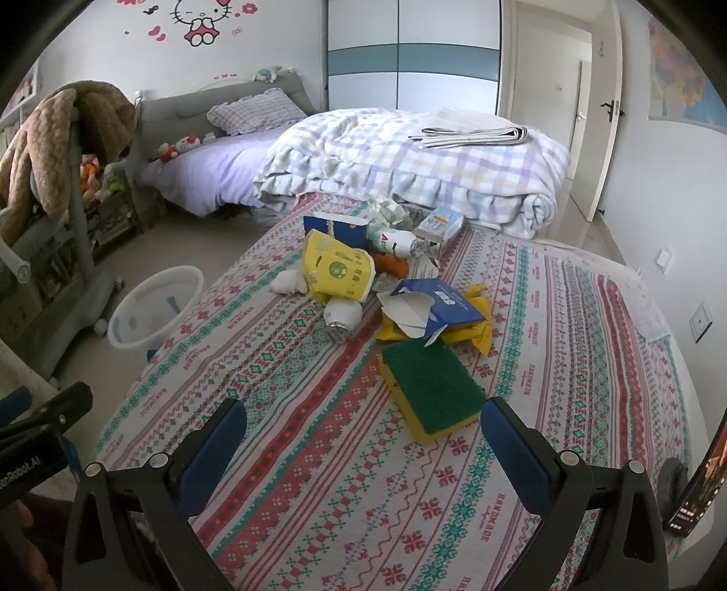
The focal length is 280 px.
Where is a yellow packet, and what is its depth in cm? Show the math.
Position in the image: (339, 269)
Edges: (303, 259), (370, 288)
Size in the image = √((370 − 303)² + (288 − 259)²) = 73 px
Real size ≈ 6.8 cm
Distance from the camera = focal length × real size / size in the image = 280 × 6.8 / 73 = 26.1 cm
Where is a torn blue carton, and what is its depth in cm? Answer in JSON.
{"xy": [349, 230], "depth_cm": 34.8}
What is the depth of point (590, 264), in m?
0.394
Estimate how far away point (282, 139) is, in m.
0.558
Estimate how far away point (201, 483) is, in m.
0.064
